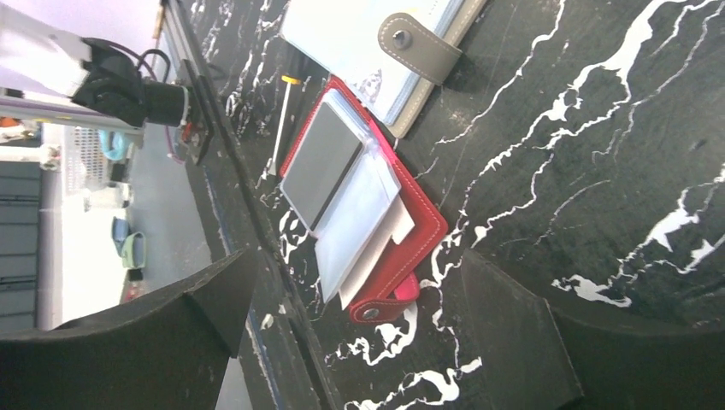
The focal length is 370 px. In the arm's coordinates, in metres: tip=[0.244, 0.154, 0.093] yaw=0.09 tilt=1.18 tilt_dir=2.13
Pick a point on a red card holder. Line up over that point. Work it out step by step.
Red card holder: at (398, 264)
Where the gripper would land: (459, 249)
Gap right in the image ≈ -0.040 m
Gap up in the image ≈ -0.009 m
Image right, in the arm's axes = (cos(yaw), sin(yaw)) = (cos(0.09), sin(0.09)) = (0.996, 0.090)
Image up, in the arm's axes = (-sin(yaw), cos(yaw)) = (-0.090, 0.996)
Move = gap right × image right + gap up × image up = -0.040 × (0.996, 0.090) + (-0.009) × (-0.090, 0.996) = (-0.039, -0.013) m
New position = tip + move = (0.244, 0.154) + (-0.039, -0.013) = (0.205, 0.141) m
Length of the move = √((-0.039)² + (-0.013)²) = 0.041 m
Lined up to begin with (within 0.02 m)? 0.041 ≥ 0.02, so no
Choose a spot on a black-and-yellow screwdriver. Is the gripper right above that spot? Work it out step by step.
Black-and-yellow screwdriver: at (291, 67)
Where the gripper would land: (459, 249)
Gap right in the image ≈ -0.176 m
Gap up in the image ≈ 0.170 m
Image right, in the arm's axes = (cos(yaw), sin(yaw)) = (cos(0.09), sin(0.09)) = (0.996, 0.090)
Image up, in the arm's axes = (-sin(yaw), cos(yaw)) = (-0.090, 0.996)
Move = gap right × image right + gap up × image up = -0.176 × (0.996, 0.090) + 0.170 × (-0.090, 0.996) = (-0.191, 0.153) m
New position = tip + move = (0.244, 0.154) + (-0.191, 0.153) = (0.053, 0.307) m
Length of the move = √((-0.191)² + 0.153²) = 0.245 m
Lined up (within 0.02 m)? 0.245 ≥ 0.02, so no
